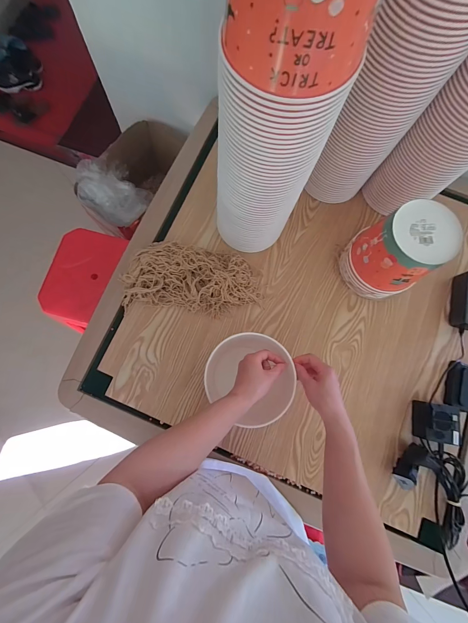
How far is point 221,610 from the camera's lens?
0.22m

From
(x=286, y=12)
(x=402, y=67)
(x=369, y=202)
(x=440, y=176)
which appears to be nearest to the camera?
(x=286, y=12)

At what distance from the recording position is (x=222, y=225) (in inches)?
24.63

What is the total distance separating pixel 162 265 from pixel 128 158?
2.633ft

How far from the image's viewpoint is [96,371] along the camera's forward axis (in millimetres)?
614

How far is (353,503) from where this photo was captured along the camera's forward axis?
0.40 m

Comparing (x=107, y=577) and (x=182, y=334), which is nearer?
(x=107, y=577)

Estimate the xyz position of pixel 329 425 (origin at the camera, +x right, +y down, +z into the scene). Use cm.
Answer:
(15.0, 18.0, 44.5)

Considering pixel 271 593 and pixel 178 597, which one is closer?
pixel 178 597

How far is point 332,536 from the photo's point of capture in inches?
15.67

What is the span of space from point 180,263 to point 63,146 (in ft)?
5.05

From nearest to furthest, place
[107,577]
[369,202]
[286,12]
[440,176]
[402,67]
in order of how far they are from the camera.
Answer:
[107,577]
[286,12]
[402,67]
[440,176]
[369,202]

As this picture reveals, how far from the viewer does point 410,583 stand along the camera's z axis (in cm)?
90.1

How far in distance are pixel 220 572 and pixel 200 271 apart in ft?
1.63

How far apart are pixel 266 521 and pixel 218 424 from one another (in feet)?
0.44

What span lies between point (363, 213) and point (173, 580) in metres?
0.79

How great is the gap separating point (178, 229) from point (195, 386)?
1.249ft

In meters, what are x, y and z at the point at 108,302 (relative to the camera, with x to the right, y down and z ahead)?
(-0.298, -0.023, 0.642)

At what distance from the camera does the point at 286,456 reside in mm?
604

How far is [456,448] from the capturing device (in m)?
0.63

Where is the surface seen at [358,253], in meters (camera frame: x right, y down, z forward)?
(0.271, -0.128, 0.615)

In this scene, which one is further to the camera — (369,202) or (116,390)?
(369,202)

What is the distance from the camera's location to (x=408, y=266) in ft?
1.70
